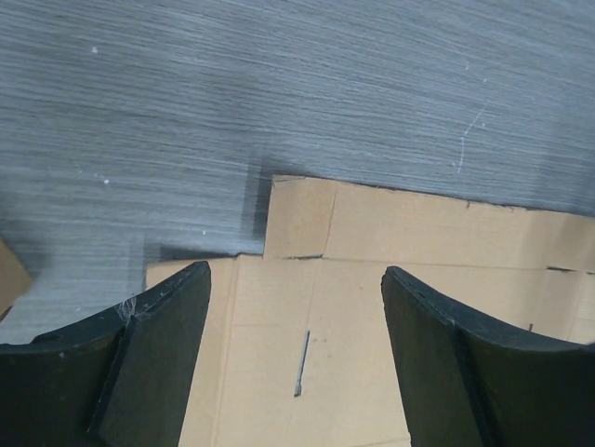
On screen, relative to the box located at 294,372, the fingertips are higher.
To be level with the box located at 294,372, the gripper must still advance 0.013 m.
